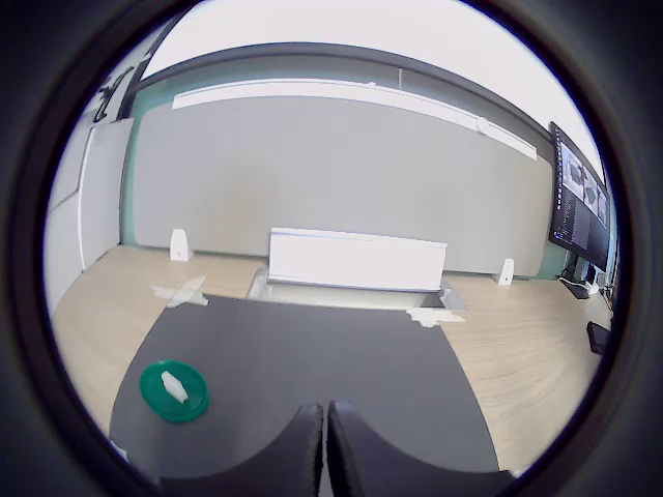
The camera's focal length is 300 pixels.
Of the two, the point at 546,255 and the point at 223,76, the farther is the point at 546,255.
Out of the point at 255,179 and the point at 525,272, the one further from the camera is the point at 525,272.
From where the picture was taken, the point at 254,360 is about 0.286 m away.
The camera is separated from the point at 502,164 by 0.456 m.
As far as I can tell, the point at 222,309 is 0.367 m from the camera.
